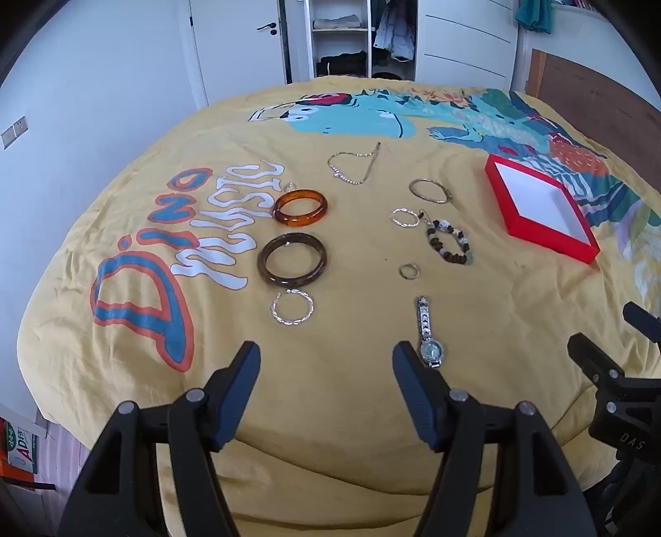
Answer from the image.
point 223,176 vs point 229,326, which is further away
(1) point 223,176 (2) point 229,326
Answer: (1)
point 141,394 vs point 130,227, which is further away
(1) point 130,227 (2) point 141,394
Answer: (1)
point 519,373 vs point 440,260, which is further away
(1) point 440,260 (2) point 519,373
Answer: (1)
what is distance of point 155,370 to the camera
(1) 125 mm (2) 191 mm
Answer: (2)
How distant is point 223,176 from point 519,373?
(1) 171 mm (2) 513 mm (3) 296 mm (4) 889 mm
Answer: (2)
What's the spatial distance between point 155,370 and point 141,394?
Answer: 33 mm.
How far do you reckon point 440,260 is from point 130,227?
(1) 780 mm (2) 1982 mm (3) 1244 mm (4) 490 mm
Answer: (4)
